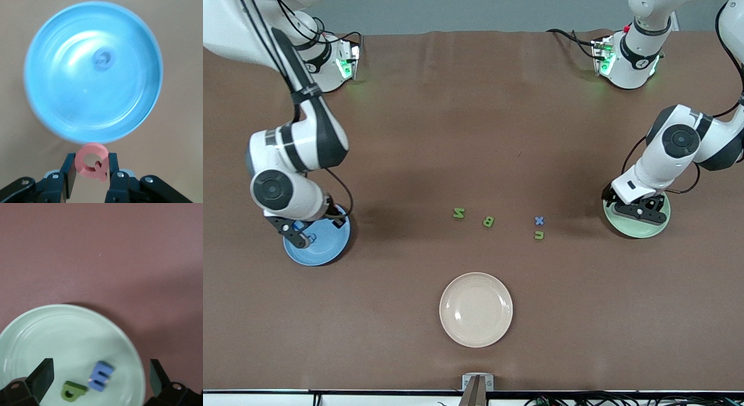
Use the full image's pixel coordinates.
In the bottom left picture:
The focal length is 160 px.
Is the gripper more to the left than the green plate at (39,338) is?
no
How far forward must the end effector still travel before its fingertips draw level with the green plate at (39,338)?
approx. 6 centimeters
